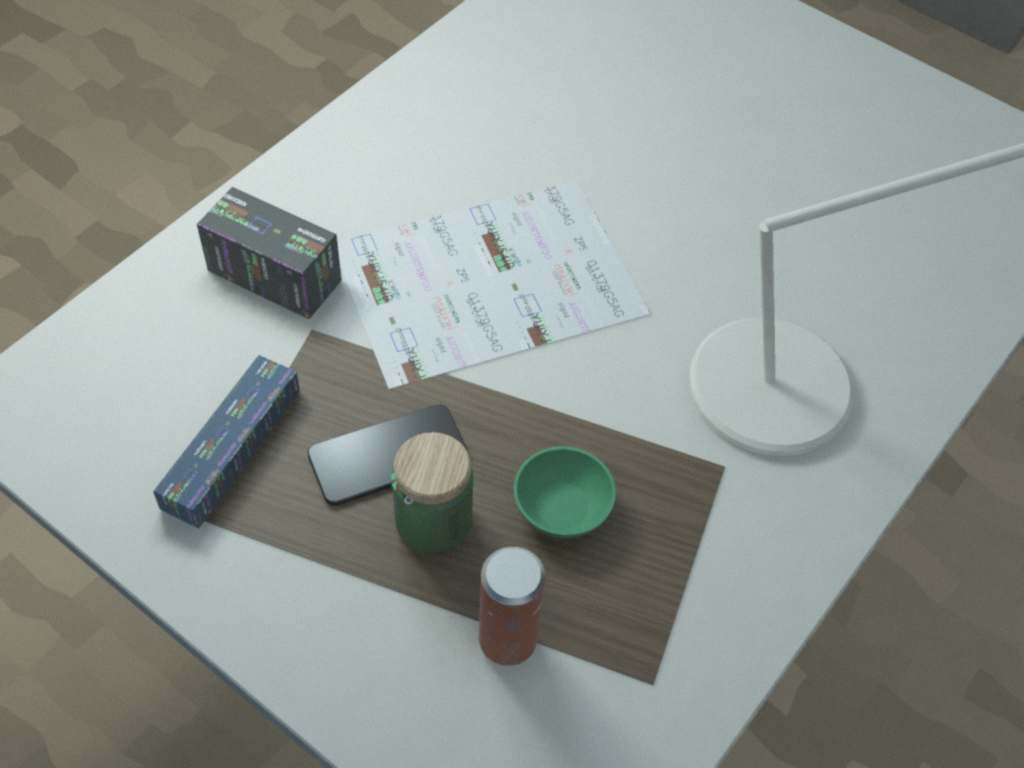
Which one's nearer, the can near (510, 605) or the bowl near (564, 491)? The can.
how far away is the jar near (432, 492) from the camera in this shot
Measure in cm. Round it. Approximately 113 centimetres.
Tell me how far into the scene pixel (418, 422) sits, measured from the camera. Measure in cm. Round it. Approximately 129 centimetres.
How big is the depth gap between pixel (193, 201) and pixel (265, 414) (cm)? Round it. Approximately 102 centimetres.
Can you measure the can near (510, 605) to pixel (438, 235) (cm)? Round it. Approximately 53 centimetres.
